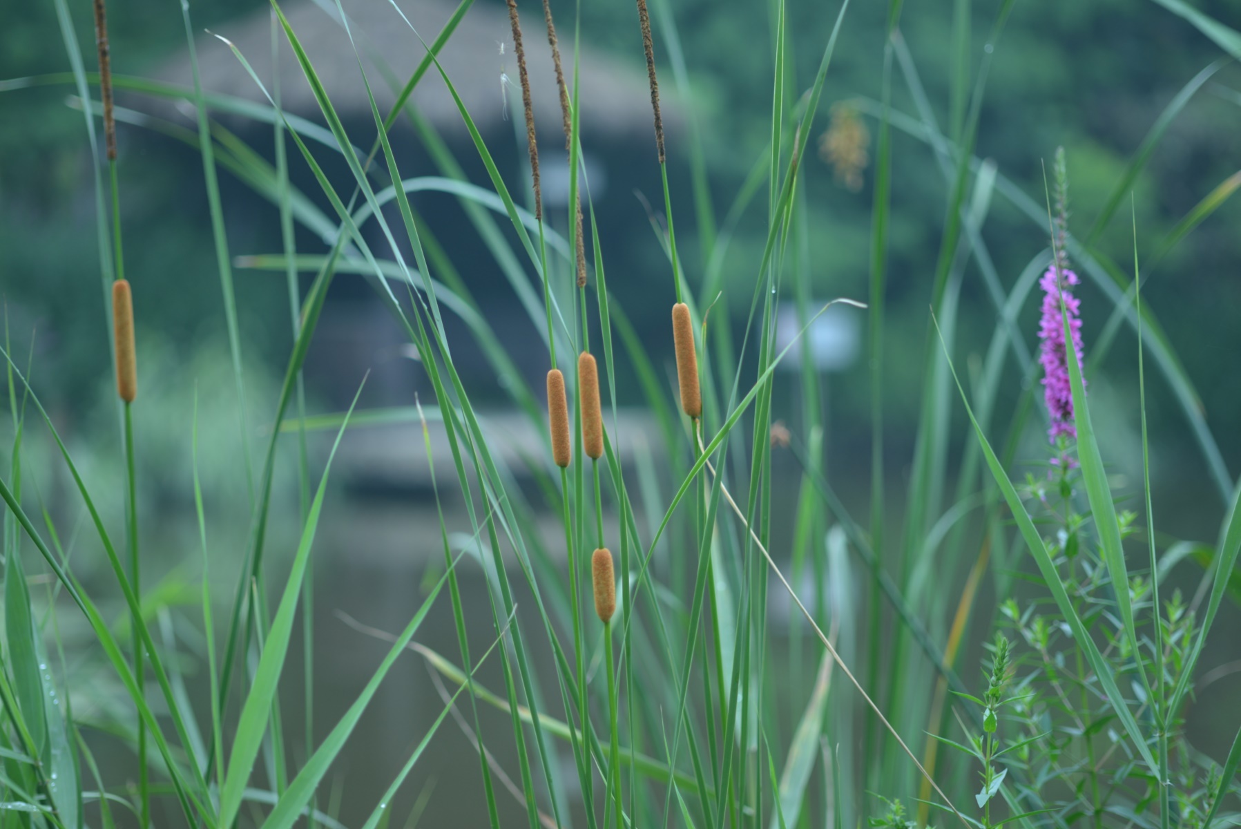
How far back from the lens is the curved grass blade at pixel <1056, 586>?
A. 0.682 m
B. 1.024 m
B
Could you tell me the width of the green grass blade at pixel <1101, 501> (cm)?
1.5 cm
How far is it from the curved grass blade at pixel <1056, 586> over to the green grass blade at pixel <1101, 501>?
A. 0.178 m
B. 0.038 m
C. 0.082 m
C
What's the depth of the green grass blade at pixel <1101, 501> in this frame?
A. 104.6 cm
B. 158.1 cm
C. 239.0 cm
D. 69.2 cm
A
